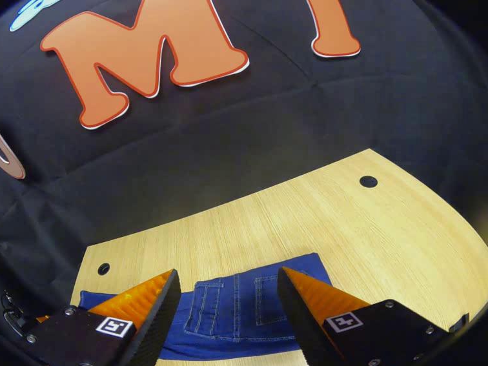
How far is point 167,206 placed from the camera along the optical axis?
22.24 inches

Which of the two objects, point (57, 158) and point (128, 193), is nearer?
point (57, 158)

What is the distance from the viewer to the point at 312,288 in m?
0.11

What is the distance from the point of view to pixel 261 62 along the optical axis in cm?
34.2

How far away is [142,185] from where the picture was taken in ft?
1.58

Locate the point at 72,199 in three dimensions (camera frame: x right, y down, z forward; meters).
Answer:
(-0.486, 0.051, 0.440)

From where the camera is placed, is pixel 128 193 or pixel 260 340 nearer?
pixel 260 340

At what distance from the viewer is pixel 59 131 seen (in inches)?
11.98

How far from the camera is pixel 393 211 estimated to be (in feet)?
1.36

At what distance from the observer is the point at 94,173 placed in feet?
1.35

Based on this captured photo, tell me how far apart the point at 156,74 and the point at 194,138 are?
0.588 feet

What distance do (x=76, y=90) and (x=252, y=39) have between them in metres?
0.36

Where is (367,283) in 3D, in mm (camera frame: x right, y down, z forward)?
(253, 221, 311)

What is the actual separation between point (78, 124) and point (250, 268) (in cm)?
52.4

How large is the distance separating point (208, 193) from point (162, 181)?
137mm

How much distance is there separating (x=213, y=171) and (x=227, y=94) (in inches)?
8.75

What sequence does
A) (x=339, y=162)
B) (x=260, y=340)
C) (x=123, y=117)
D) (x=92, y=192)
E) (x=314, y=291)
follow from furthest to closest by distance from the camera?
(x=339, y=162), (x=92, y=192), (x=123, y=117), (x=260, y=340), (x=314, y=291)

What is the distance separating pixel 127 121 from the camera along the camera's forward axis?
0.35 m

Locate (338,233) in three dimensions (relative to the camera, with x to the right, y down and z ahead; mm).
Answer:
(222, 129, 432)

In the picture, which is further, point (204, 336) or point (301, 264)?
point (301, 264)

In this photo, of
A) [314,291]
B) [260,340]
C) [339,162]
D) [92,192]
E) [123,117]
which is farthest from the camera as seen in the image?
[339,162]

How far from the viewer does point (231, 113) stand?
0.41 m

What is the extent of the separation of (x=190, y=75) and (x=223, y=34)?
11.2 cm
